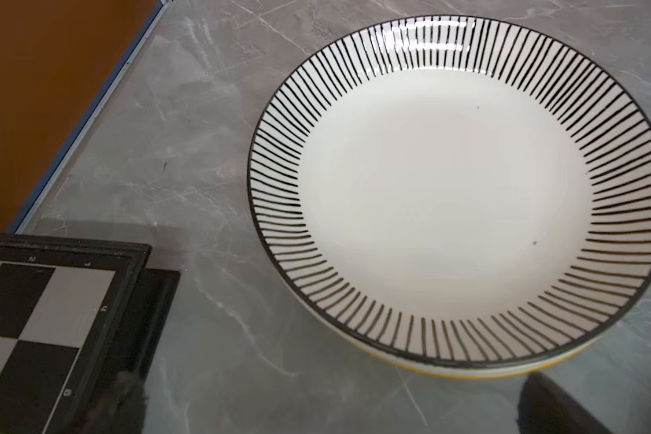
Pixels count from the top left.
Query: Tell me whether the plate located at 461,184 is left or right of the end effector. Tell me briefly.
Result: In this image, the plate located at 461,184 sits on the gripper's right.
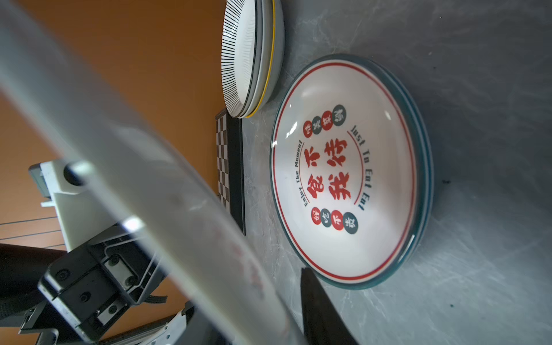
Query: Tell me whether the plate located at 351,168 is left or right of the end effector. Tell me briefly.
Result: In this image, the plate located at 351,168 sits on the gripper's right.
